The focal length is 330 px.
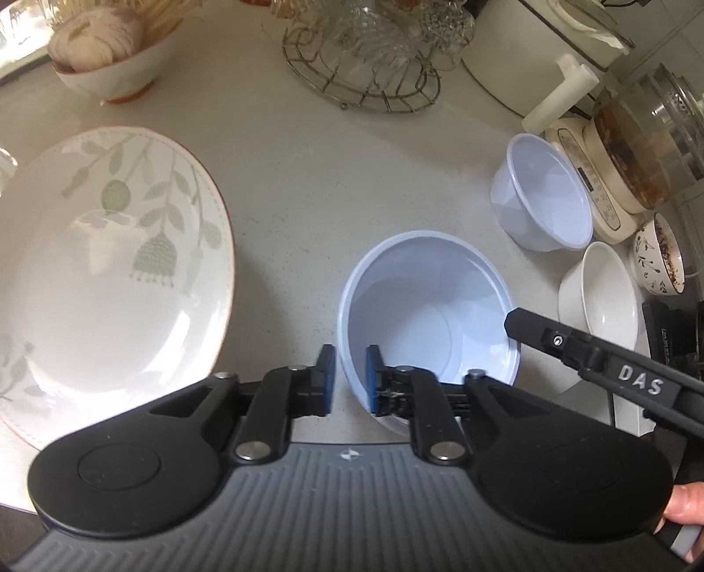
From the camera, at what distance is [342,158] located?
9.65 inches

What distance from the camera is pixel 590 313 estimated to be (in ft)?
0.929

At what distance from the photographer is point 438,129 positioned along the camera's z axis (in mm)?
288

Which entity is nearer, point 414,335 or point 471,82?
point 414,335

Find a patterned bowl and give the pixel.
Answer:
(660, 255)

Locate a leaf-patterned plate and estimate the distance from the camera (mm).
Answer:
(110, 255), 163 mm

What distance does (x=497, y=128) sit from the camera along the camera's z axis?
321 mm

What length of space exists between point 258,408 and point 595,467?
0.262 feet

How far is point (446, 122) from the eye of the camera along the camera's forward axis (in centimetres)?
29.5

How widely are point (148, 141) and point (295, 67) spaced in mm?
172

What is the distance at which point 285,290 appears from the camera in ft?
0.667

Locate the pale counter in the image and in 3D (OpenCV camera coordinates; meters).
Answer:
(286, 198), at (-0.044, -0.053, 0.222)

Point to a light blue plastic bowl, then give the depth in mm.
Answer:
(427, 317), 206 mm

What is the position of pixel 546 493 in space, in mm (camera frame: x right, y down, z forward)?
(35, 39, 41)

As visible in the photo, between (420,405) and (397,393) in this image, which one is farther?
(397,393)

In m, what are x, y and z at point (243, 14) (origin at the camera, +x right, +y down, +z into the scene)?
(-0.122, -0.299, 0.273)

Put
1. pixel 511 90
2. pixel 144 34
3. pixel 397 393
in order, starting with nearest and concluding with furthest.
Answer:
pixel 397 393
pixel 144 34
pixel 511 90

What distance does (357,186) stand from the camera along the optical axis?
0.241 m

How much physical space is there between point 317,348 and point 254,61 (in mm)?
261

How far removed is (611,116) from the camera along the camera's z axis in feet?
0.905

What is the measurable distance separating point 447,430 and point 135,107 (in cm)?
30.3
